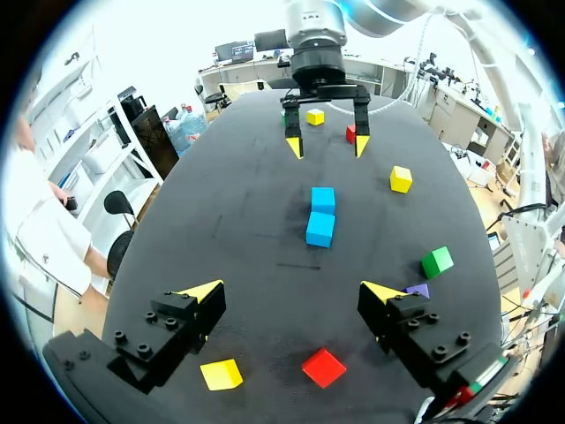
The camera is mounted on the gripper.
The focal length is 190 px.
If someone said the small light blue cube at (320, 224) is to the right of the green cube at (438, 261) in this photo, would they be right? no
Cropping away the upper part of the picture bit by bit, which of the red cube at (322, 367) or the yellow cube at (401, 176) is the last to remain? the red cube
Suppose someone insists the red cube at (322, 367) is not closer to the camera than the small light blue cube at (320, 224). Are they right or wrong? wrong
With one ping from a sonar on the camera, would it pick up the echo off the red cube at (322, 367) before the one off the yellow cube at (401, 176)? yes
